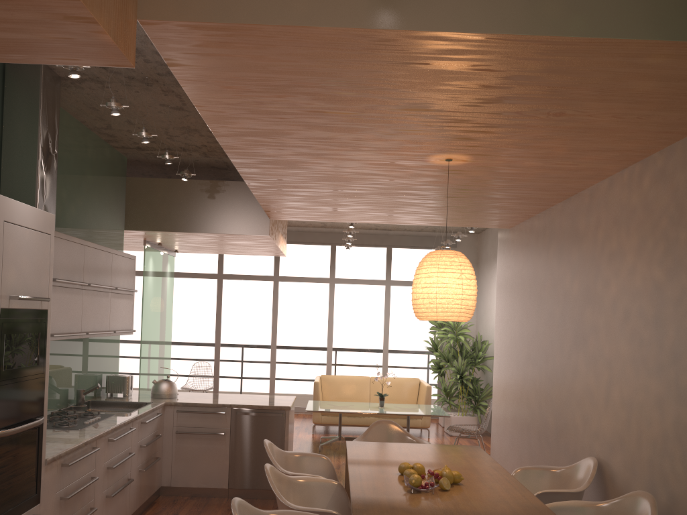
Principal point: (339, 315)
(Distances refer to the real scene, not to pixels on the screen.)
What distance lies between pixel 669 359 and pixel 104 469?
12.2 ft

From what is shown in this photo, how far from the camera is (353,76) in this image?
254cm

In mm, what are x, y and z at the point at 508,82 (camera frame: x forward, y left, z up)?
(2547, -731, 999)

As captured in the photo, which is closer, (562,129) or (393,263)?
(562,129)

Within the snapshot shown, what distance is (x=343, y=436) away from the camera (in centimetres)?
886

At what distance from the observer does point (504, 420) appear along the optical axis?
6.33 metres

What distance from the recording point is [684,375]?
10.2ft

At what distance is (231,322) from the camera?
10768 mm

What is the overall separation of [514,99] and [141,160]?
4815 mm

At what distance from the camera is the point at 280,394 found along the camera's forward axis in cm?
1077

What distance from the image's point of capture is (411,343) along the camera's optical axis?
10790 mm

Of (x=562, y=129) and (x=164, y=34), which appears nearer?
(x=164, y=34)

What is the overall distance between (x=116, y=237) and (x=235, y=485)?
282 centimetres

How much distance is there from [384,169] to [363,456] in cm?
198

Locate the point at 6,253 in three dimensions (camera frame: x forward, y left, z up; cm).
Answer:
(287, 161, 30)

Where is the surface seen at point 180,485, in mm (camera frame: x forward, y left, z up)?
(5641, 1510, -1628)

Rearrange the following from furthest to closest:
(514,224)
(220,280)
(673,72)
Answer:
1. (220,280)
2. (514,224)
3. (673,72)

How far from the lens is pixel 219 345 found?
35.3 ft

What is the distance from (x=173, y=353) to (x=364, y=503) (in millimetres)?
8347

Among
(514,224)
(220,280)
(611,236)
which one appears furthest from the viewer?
(220,280)

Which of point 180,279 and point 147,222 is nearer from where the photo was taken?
point 147,222

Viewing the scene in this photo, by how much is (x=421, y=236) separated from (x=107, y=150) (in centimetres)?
625

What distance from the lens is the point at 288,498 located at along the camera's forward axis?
370 cm
